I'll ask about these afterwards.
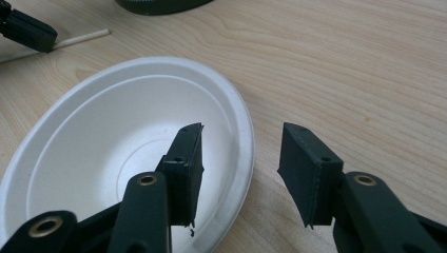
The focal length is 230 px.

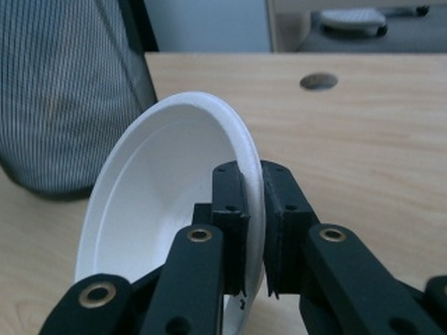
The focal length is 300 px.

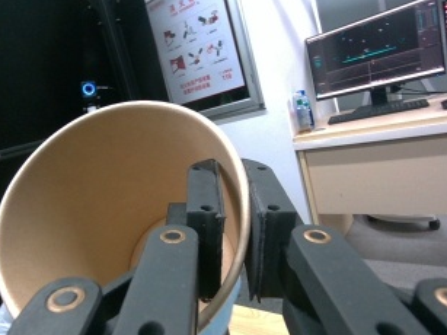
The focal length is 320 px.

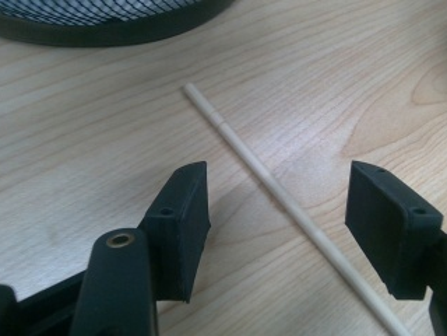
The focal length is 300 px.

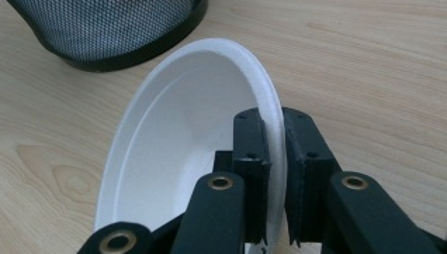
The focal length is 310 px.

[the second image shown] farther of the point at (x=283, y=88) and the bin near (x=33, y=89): the point at (x=283, y=88)
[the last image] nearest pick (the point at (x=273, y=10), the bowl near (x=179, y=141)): the bowl near (x=179, y=141)
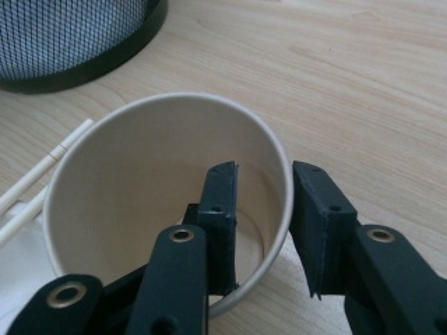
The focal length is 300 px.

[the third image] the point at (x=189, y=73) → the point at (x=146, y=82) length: 9.7 inches
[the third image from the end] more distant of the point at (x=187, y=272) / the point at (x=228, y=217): the point at (x=228, y=217)
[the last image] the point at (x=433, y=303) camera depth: 1.9 inches
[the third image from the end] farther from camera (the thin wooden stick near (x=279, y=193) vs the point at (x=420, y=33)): the point at (x=420, y=33)
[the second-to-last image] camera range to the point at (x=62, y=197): 9.1 inches
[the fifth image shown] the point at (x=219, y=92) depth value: 6.8 inches
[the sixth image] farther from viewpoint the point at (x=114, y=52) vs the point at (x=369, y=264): the point at (x=114, y=52)
